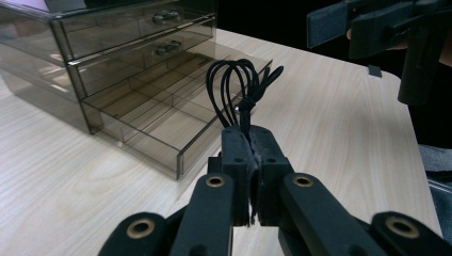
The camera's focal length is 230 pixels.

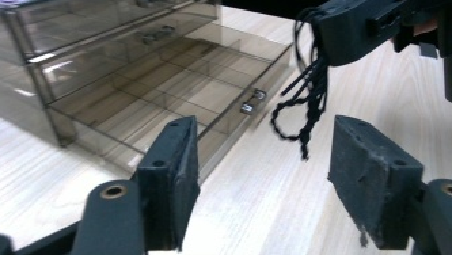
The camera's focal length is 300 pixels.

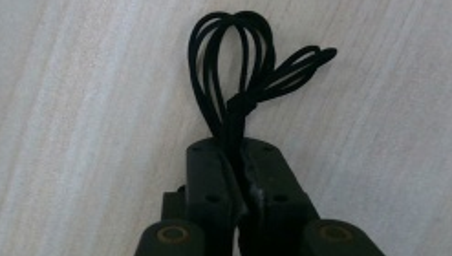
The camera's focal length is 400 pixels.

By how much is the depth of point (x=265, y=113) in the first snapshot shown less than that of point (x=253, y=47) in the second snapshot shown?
7.5 centimeters
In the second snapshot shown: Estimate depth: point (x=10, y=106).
23.7 centimeters
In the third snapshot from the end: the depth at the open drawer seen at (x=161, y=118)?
25.0 centimeters
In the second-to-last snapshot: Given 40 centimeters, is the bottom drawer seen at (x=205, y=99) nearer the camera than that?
Yep
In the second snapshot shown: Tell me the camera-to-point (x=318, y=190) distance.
20.4 centimeters
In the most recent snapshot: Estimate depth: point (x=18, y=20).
10.0 centimeters
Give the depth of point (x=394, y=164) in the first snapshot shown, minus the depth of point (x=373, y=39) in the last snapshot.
12.6 centimeters
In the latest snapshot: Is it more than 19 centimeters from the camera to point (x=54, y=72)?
Nope
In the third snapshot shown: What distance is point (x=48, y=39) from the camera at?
10.2 centimeters
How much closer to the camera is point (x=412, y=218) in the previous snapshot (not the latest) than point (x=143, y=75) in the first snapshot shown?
18.6 centimeters
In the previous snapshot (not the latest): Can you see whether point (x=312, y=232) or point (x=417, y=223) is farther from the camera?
Point (x=312, y=232)
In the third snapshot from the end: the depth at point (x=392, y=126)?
28.7 centimeters
